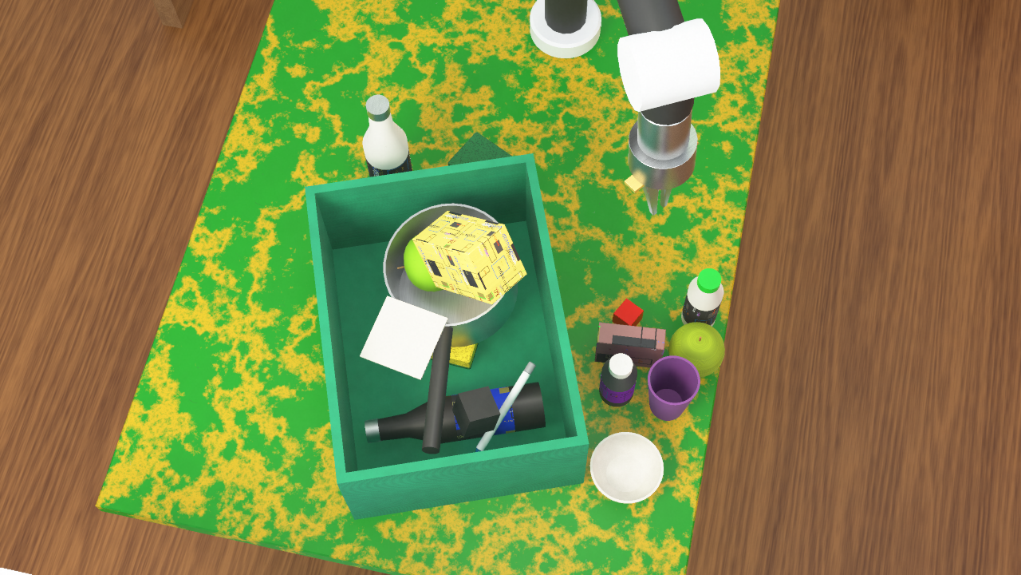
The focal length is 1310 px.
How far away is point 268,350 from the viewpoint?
5.866ft

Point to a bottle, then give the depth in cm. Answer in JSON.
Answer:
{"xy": [384, 140], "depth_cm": 172.3}

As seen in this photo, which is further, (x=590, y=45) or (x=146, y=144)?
(x=146, y=144)

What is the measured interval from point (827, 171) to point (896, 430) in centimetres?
60.0

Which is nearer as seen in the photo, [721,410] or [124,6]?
[721,410]

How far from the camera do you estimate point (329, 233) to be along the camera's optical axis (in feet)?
5.908

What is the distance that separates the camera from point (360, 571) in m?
2.539

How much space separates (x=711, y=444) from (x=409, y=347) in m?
1.143

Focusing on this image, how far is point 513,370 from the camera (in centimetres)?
176.8

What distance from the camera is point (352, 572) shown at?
2538mm

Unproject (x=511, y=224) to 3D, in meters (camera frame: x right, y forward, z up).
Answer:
(0.002, 1.858, 0.090)

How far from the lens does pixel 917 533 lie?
255.5cm

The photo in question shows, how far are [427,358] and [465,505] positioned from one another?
0.676 ft

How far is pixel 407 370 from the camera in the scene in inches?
64.62

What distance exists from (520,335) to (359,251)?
0.853 feet

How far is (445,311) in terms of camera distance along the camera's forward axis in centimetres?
176.4

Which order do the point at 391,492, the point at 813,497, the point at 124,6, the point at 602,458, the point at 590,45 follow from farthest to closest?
the point at 124,6, the point at 813,497, the point at 590,45, the point at 602,458, the point at 391,492

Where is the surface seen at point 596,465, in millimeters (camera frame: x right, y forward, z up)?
(111, 1697, -230)
